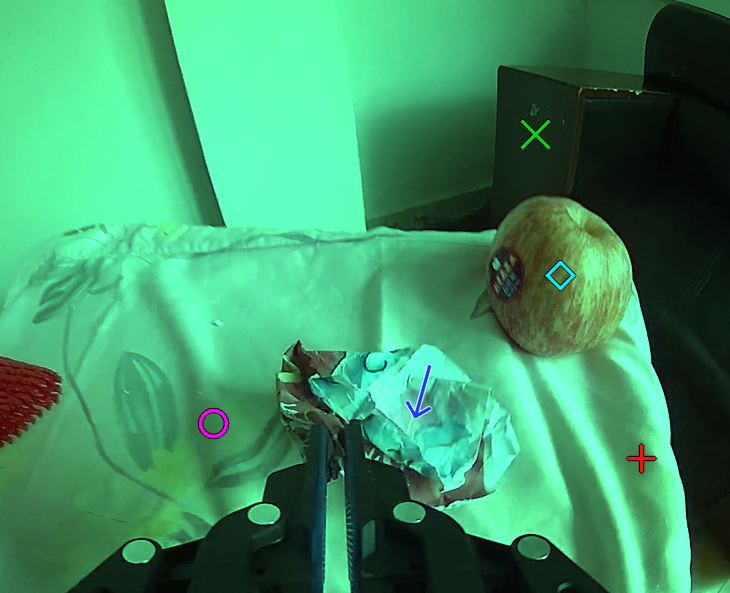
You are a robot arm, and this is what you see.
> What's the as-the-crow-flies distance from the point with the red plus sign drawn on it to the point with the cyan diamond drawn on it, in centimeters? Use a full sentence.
Going straight from the point with the red plus sign drawn on it to the point with the cyan diamond drawn on it covers 9.5cm.
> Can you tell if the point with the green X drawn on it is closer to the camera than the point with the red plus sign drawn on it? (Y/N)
N.
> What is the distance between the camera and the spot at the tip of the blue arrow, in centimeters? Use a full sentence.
The camera is separated from the spot at the tip of the blue arrow by 12.8cm.
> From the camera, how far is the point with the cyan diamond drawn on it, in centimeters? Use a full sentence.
The point with the cyan diamond drawn on it has a depth from the camera of 17.0cm.
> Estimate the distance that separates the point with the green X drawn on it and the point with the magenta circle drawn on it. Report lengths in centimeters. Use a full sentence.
From the point with the green X drawn on it to the point with the magenta circle drawn on it it is 67.3cm.
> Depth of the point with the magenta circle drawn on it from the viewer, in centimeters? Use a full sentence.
From where the picture was taken, the point with the magenta circle drawn on it is about 18.7cm away.
